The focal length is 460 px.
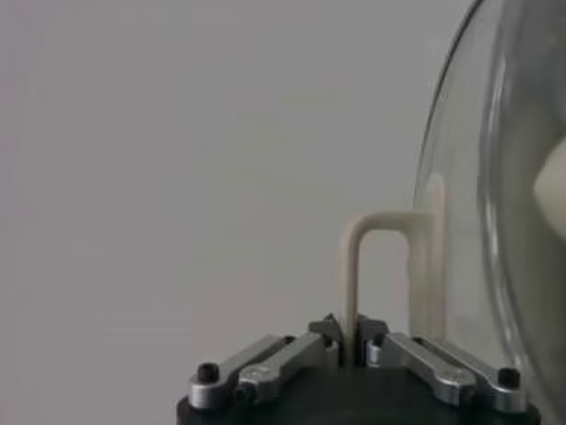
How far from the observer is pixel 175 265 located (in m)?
0.554

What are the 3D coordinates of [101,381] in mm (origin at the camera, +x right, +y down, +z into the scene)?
(-212, 199, 559)

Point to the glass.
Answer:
(507, 163)

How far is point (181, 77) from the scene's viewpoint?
553 mm

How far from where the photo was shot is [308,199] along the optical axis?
53.9 cm

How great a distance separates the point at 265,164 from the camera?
21.41 inches

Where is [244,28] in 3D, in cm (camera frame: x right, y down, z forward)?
(-4.4, -21.7, 54.8)

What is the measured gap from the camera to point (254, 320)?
0.540 metres

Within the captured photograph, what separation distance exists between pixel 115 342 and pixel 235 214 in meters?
0.207

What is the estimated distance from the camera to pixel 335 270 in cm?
53.3

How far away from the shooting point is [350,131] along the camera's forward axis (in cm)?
53.7

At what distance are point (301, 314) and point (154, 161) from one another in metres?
0.249

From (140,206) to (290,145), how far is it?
0.627ft

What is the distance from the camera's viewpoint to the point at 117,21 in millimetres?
563

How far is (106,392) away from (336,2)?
0.536m
